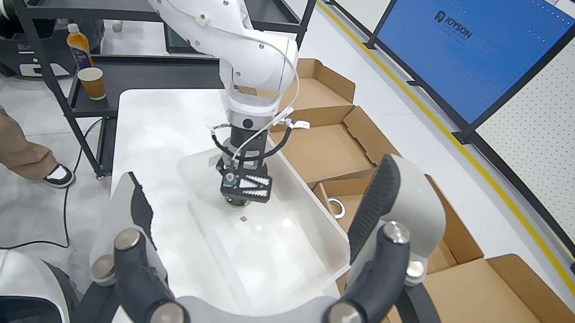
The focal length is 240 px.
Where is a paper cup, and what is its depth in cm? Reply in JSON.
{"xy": [92, 79], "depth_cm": 76.9}
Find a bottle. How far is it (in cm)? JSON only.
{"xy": [77, 40], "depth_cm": 77.5}
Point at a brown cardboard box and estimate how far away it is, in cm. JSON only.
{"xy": [501, 322], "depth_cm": 37.1}
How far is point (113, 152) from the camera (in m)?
1.08
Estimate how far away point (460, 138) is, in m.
1.73
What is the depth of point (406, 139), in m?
1.61
